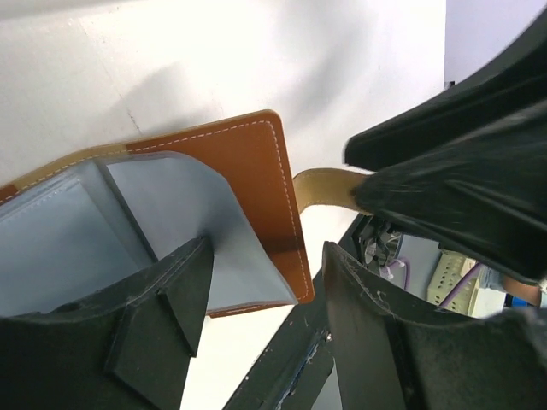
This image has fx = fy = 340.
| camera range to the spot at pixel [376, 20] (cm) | 31 |
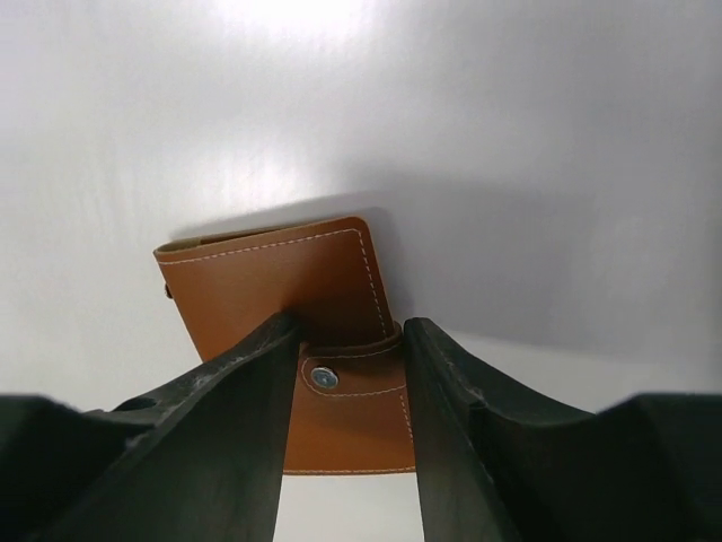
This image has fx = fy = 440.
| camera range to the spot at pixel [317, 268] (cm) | 14 |
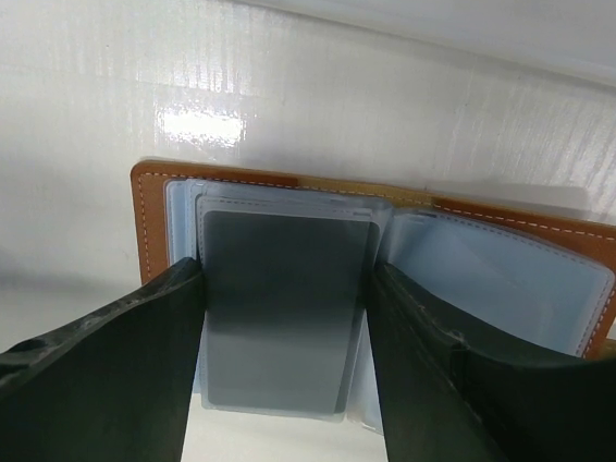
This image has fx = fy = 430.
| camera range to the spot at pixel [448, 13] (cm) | 8 |
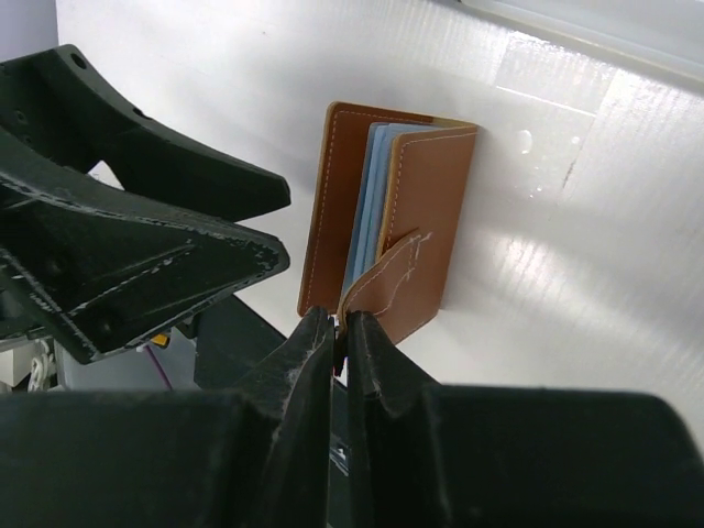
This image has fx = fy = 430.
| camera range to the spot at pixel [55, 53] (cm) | 17 |
